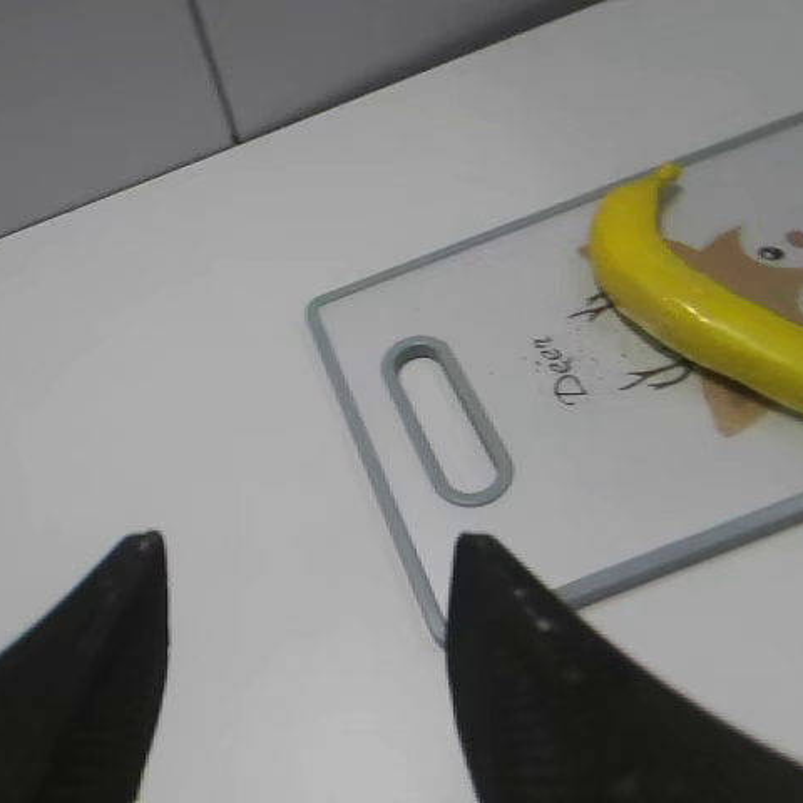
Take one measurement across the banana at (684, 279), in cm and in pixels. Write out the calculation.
Physical span ≈ 14.9 cm
Endpoints: (610, 192), (792, 408)
Apparent span = √((792 − 610)² + (408 − 192)²) = 282 px
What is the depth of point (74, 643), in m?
0.087
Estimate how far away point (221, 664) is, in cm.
38.2
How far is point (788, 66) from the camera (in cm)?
52.9
